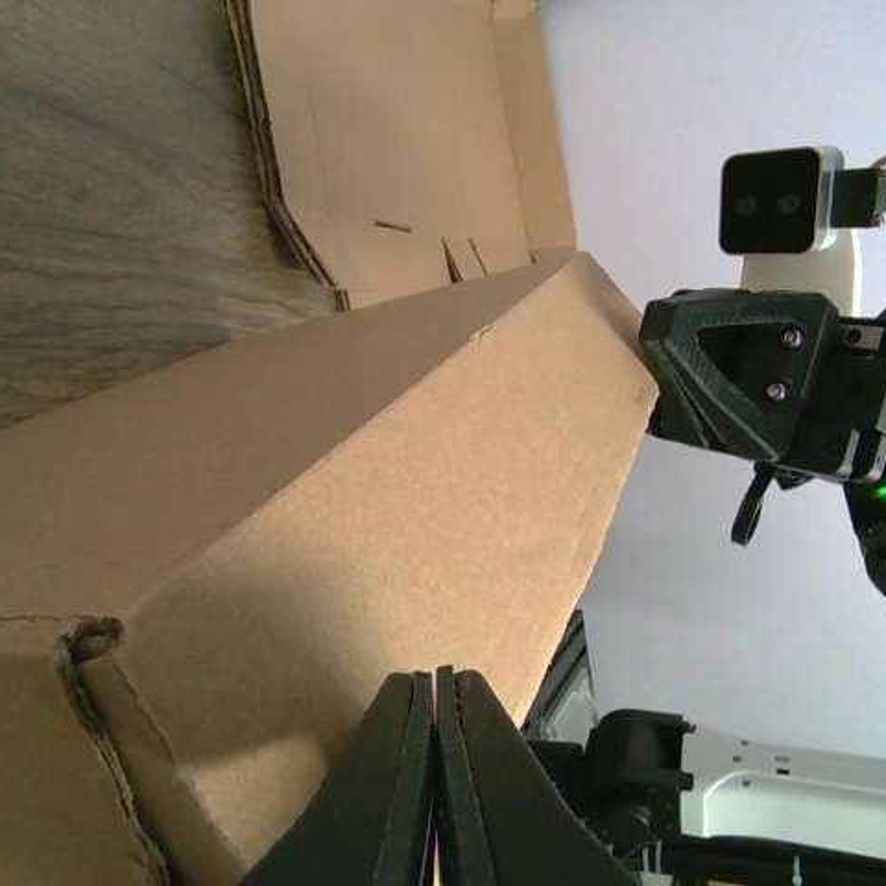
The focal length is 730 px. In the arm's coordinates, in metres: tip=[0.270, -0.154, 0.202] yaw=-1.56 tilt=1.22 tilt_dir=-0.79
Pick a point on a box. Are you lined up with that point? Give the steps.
Box: at (120, 617)
Going straight down, the gripper lands at: (350, 710)
Gap right in the picture ≈ -0.034 m
Gap up in the picture ≈ 0.012 m
Picture right, in the arm's axes = (cos(yaw), sin(yaw)) = (cos(-1.56), sin(-1.56)) = (0.011, -1.000)
Picture up, in the arm's axes = (-sin(yaw), cos(yaw)) = (1.000, 0.011)
Move = gap right × picture right + gap up × picture up = -0.034 × (0.011, -1.000) + 0.012 × (1.000, 0.011) = (0.012, 0.034) m
New position = tip + move = (0.270, -0.154) + (0.012, 0.034) = (0.282, -0.120) m
Length of the move = √(0.012² + 0.034²) = 0.036 m
Lined up (within 0.02 m)? 0.036 ≥ 0.02, so no
